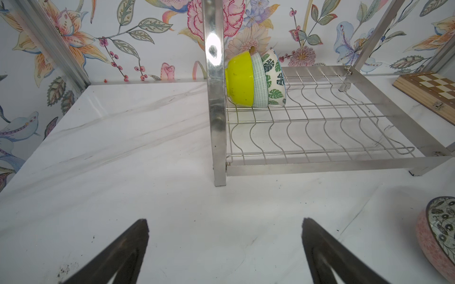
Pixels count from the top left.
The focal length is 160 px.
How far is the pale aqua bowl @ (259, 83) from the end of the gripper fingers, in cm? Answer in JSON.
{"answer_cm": 28.0}

